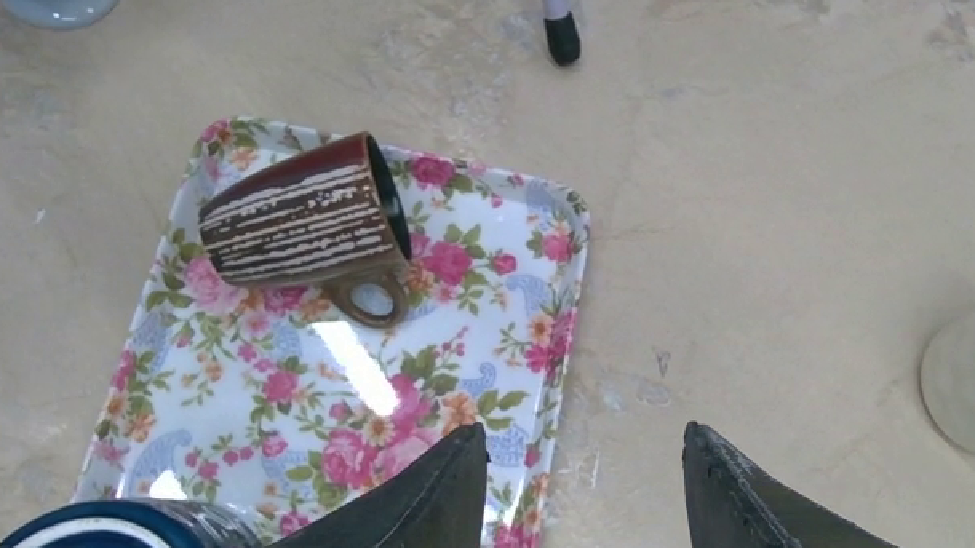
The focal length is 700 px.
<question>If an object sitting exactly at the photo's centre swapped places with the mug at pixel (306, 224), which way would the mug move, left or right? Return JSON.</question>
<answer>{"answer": "right"}</answer>
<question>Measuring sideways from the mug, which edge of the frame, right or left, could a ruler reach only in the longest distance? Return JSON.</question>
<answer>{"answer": "right"}</answer>
